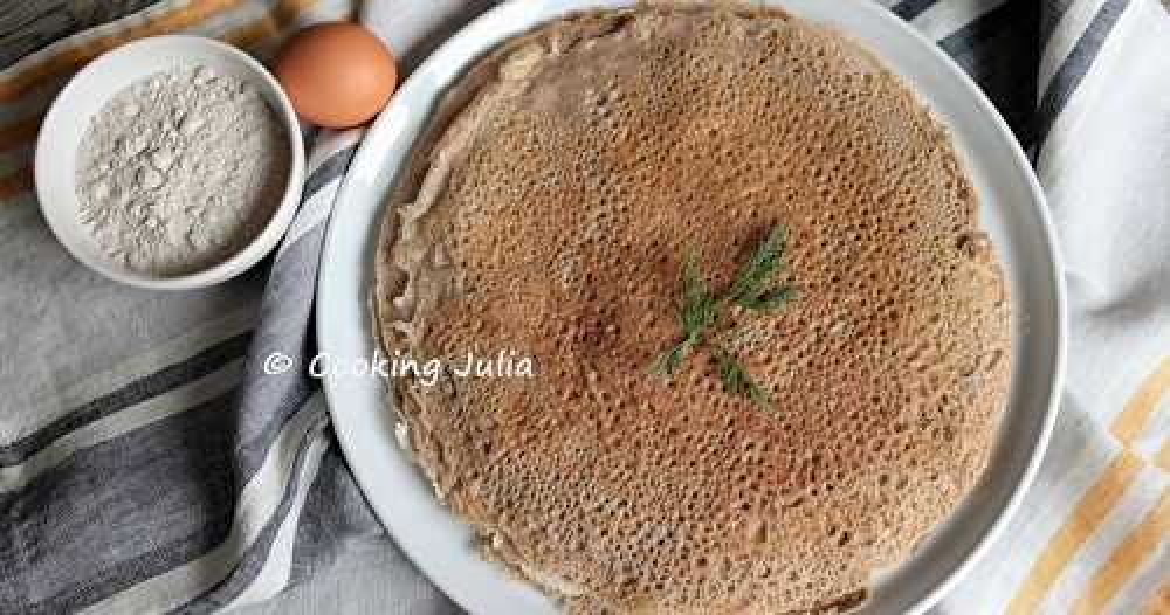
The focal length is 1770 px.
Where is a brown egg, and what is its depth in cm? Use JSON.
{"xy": [335, 73], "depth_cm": 76.4}
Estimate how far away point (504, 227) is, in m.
0.77
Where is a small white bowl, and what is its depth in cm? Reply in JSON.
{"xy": [108, 87], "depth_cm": 77.8}
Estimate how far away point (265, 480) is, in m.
0.78
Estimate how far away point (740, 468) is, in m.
0.75
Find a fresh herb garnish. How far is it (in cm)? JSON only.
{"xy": [712, 307], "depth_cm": 74.6}
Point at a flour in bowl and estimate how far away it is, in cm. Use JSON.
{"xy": [181, 171], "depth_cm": 76.4}
